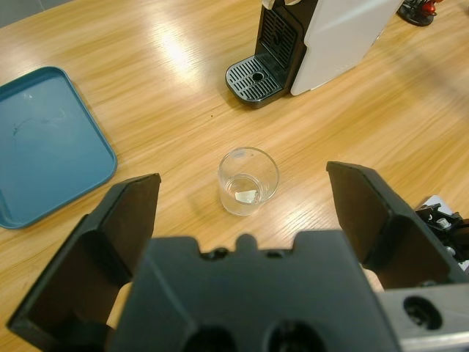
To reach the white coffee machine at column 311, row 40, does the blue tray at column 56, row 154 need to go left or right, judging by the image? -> Right
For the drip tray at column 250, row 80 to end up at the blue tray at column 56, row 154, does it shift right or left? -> Left
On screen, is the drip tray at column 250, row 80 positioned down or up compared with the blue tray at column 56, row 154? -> Up
